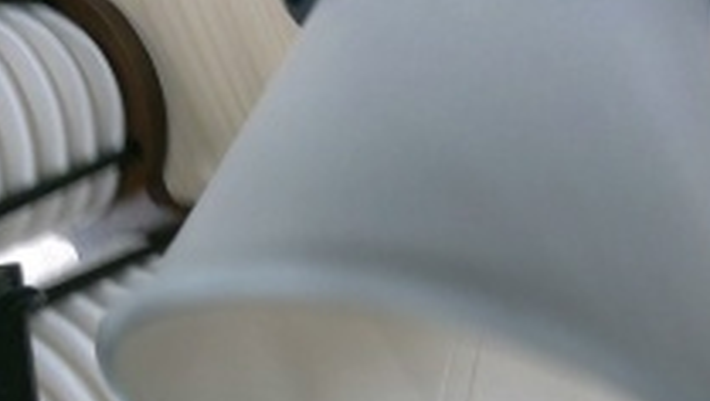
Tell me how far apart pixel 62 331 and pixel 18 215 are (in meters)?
0.045

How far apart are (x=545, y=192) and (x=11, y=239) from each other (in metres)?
0.221

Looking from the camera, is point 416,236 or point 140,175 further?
point 140,175

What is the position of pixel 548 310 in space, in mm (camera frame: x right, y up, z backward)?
(14, -8, -53)

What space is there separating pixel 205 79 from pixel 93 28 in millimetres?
45

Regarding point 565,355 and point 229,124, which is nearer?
point 565,355

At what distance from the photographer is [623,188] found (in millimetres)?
63

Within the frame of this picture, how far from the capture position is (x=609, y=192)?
62 mm

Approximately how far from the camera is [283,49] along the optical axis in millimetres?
244

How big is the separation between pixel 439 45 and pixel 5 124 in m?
0.192

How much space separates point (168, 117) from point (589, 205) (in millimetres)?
232

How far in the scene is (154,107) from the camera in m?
0.265

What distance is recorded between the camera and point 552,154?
0.203ft

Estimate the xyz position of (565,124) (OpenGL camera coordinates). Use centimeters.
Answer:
(1.8, 0.6, -6.4)

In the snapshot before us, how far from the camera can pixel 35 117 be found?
0.232m

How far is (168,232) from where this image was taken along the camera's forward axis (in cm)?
27.2

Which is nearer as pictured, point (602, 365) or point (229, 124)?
point (602, 365)

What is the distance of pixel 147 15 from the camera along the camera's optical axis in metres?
0.263

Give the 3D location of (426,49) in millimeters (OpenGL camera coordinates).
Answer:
(7, 14, -70)

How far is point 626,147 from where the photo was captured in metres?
0.065

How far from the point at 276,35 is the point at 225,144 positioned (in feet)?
0.147
